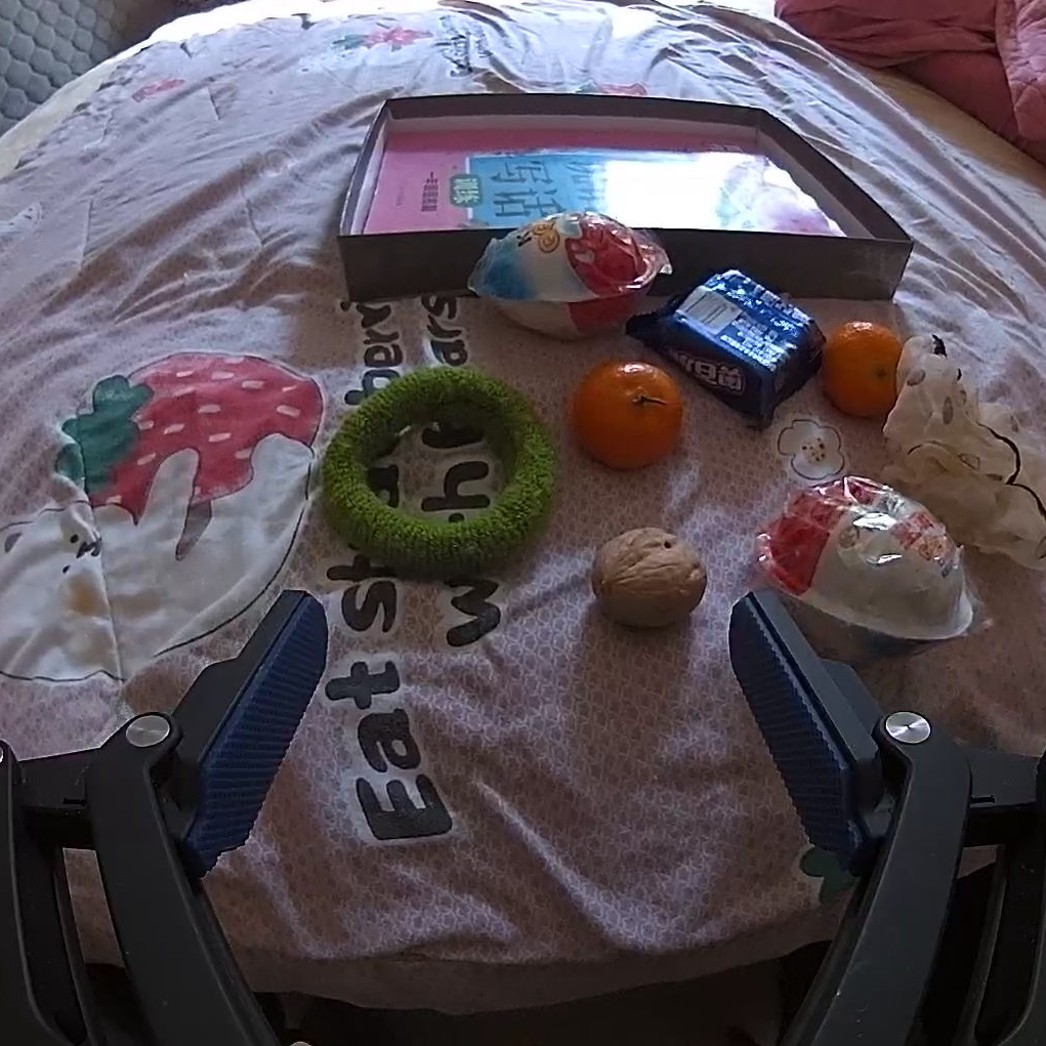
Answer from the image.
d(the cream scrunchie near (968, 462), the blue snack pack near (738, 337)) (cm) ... 10.3
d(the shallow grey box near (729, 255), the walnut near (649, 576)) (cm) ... 18.2
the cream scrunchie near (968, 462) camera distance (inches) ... 7.1
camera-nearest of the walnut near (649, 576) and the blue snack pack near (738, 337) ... walnut
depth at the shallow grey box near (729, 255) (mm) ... 286
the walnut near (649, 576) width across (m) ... 0.032
